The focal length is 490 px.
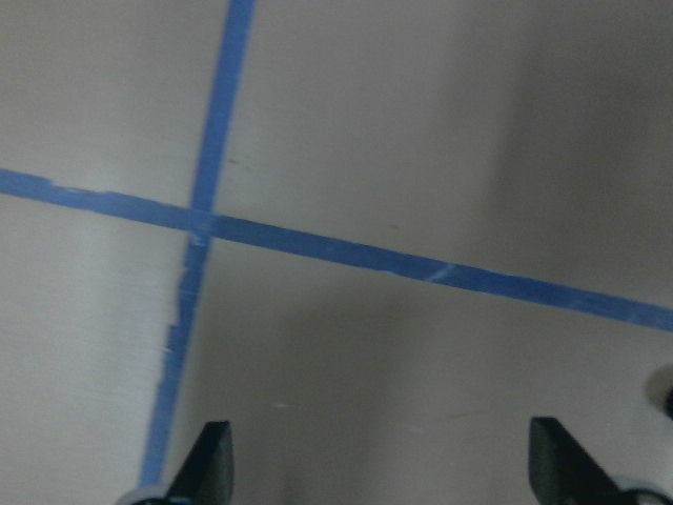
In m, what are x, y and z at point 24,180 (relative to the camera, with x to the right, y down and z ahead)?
(-0.125, -0.029, 0.193)

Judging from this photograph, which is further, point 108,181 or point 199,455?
point 108,181

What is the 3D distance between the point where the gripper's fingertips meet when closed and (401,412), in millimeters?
52

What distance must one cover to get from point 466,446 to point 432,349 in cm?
4.7

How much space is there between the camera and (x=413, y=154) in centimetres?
19.4

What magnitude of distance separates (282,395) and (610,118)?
0.572 ft

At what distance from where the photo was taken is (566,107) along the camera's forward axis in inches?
7.56

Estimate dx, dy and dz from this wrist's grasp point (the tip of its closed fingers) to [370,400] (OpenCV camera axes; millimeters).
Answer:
(1, 5, 48)

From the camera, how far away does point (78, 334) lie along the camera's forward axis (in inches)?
7.96

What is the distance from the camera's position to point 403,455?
0.212m

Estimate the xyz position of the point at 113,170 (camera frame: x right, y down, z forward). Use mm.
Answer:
(-90, -33, 193)

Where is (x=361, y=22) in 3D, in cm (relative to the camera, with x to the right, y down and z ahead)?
(0.8, -8.9, 18.6)

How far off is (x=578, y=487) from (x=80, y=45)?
0.218 metres

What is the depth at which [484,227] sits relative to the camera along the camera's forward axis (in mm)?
198

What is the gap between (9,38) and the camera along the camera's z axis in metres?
0.185

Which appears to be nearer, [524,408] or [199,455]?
[199,455]

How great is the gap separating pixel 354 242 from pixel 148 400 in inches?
4.33

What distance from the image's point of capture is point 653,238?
0.200 metres

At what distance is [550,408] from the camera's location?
21.0 cm

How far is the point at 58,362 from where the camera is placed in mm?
204

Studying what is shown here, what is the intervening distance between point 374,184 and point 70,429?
6.52 inches

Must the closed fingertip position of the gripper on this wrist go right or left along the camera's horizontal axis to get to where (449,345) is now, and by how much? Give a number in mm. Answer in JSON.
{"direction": "right", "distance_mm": 34}

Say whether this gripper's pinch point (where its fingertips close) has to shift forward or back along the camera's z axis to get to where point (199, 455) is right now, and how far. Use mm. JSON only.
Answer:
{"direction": "back", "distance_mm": 37}

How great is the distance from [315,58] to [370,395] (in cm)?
13.9

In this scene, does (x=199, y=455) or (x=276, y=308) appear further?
(x=276, y=308)
